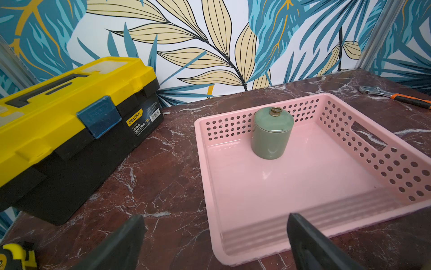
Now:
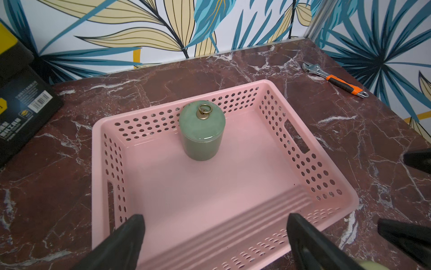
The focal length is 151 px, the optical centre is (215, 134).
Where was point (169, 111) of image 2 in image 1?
[244, 115]
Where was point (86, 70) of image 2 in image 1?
[176, 100]
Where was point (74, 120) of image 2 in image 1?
[170, 129]
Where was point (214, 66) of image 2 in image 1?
[270, 94]
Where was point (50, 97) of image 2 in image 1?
[159, 113]
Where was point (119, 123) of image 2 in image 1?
[209, 123]
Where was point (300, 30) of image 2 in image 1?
[349, 64]
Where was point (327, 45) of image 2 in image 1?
[384, 72]
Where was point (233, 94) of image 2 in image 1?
[295, 105]
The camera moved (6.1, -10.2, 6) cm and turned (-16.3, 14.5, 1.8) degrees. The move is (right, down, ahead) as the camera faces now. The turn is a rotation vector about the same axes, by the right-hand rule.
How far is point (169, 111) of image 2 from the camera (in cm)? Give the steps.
Match in image 1: (244, 115)
Lens distortion: small
Without the rotation = (244, 115) rotated by (16.3, -14.5, -1.8) degrees = (205, 69)
Parallax in y = 69 - 111 = -42 px
Pixels from centre = 69 - 134 = -65 px
Depth = (focal length · move down - pixels from centre · move ahead) / parallax = (151 · (-10.2) - (-65) · 6) / (-42) = (-1540.2 - (-390)) / (-42) = -1150.2 / (-42) = 27.4 cm
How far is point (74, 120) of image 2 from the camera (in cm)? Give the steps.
Match in image 1: (170, 129)
Lens distortion: small
Without the rotation = (170, 129) rotated by (16.3, -14.5, -1.8) degrees = (119, 83)
Parallax in x = 119 - 74 = 45 px
Pixels from centre = 119 - 215 = -96 px
Depth = (focal length · move right - pixels from centre · move ahead) / parallax = (151 · 6.1 - (-96) · 6) / 45 = (921.1 - (-576)) / 45 = 1497.1 / 45 = 33.3 cm
